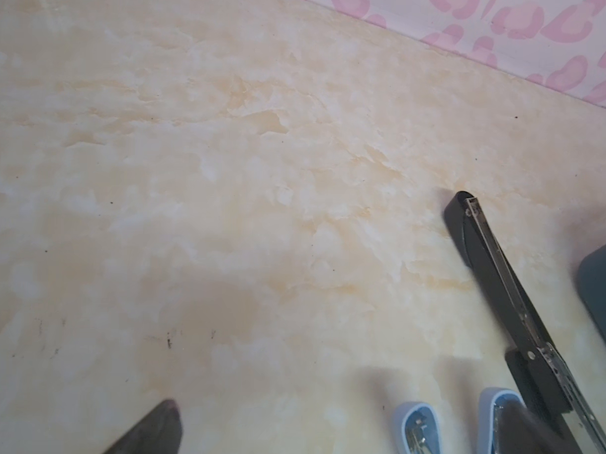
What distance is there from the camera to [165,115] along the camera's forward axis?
0.31 metres

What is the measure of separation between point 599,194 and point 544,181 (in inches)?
3.58

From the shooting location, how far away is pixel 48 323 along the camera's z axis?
0.21 meters

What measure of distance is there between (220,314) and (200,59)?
246 millimetres

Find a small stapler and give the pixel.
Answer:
[490,427]

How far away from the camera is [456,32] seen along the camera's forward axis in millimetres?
482

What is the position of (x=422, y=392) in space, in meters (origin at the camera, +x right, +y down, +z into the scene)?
(0.089, 0.115, 0.237)

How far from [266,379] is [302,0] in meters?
0.43

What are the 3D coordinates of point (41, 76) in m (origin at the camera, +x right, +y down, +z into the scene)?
(-0.213, -0.116, 0.298)

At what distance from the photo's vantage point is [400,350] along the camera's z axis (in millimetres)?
249

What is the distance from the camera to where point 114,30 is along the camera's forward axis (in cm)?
34.2

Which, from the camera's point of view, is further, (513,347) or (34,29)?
(34,29)

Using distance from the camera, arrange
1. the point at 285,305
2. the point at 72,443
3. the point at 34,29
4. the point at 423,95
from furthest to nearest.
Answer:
the point at 423,95 > the point at 34,29 > the point at 285,305 > the point at 72,443

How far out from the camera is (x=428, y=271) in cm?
28.7

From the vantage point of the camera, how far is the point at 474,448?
0.741 feet

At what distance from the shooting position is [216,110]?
1.054 feet

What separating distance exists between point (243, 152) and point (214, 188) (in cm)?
4.4
